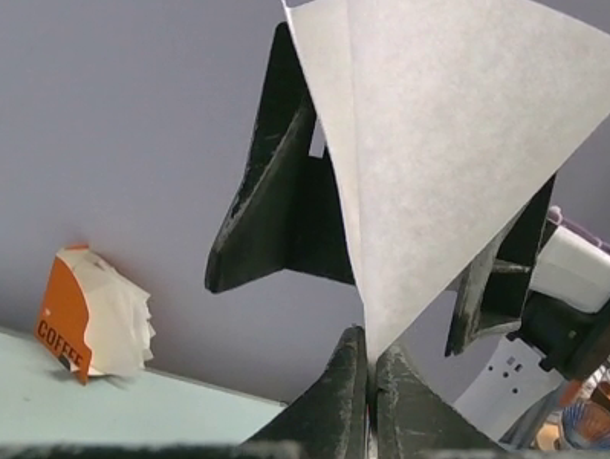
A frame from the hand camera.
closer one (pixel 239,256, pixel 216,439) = pixel 239,256
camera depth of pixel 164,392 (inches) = 33.4
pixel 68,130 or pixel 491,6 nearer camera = pixel 491,6
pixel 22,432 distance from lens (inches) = 28.7
